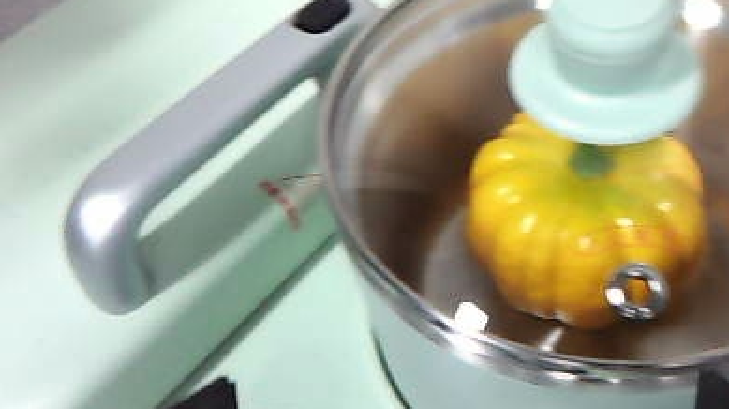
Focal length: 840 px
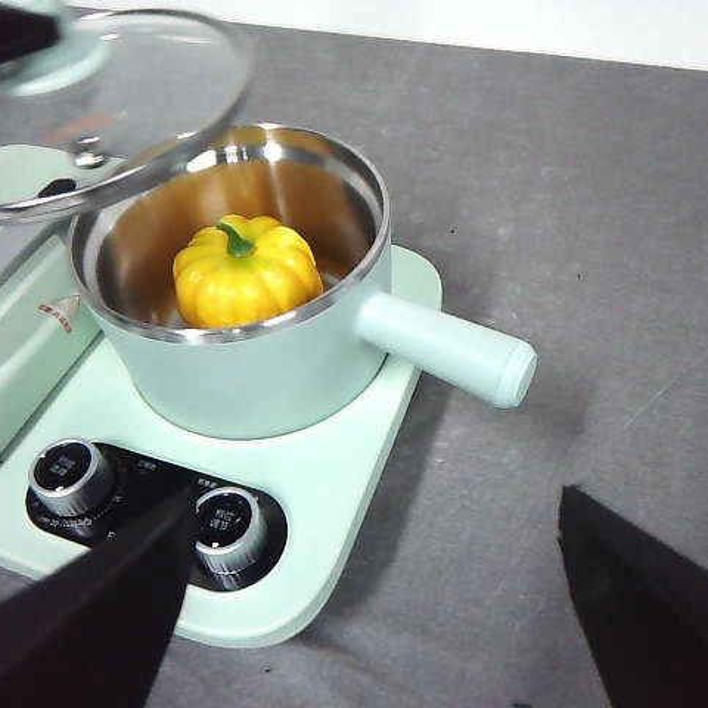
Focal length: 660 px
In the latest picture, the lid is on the left.
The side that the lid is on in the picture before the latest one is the right.
